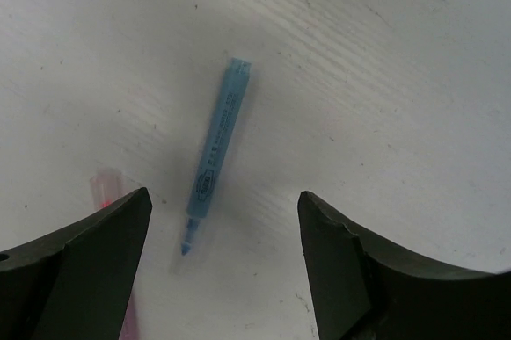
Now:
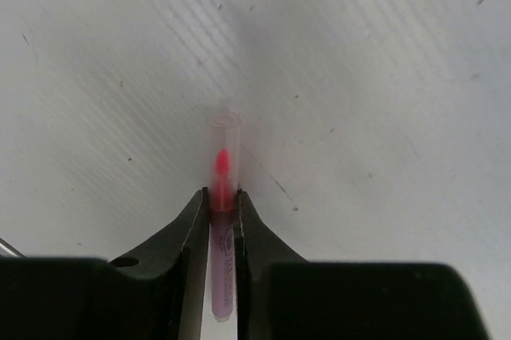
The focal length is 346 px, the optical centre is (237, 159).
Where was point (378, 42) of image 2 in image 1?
[149, 51]
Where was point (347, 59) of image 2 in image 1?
[136, 70]
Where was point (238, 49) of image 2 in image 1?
[65, 89]
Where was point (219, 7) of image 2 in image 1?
[40, 66]
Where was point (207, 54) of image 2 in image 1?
[46, 100]
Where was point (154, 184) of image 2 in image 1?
[51, 219]
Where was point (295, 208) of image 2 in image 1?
[163, 199]
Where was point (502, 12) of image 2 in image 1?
[212, 6]
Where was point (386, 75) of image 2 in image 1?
[167, 71]
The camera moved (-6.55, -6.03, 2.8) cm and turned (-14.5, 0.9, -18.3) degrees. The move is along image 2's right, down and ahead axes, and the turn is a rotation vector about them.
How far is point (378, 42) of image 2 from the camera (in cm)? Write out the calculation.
In image 1: (149, 51)
Lens distortion: small
With the camera's turn undone = (149, 51) rotated by (14.5, -0.9, 18.3) degrees = (190, -83)
Disparity in x = 190 - 378 = -188 px
Pixels from centre = 190 - 237 = -47 px
Depth = (focal length × move right - pixels from centre × move ahead) / disparity = (346 × (-6.55) - (-47) × 2.8) / (-188) = (-2266.3 - (-131.6)) / (-188) = -2134.7 / (-188) = 11.4 cm
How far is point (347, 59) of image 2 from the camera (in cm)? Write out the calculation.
In image 1: (136, 70)
Lens distortion: small
With the camera's turn undone = (136, 70) rotated by (14.5, -0.9, 18.3) degrees = (170, -65)
Disparity in x = 170 - 347 = -177 px
Pixels from centre = 170 - 237 = -67 px
Depth = (focal length × move right - pixels from centre × move ahead) / disparity = (346 × (-6.55) - (-67) × 2.8) / (-177) = (-2266.3 - (-187.6)) / (-177) = -2078.7 / (-177) = 11.7 cm
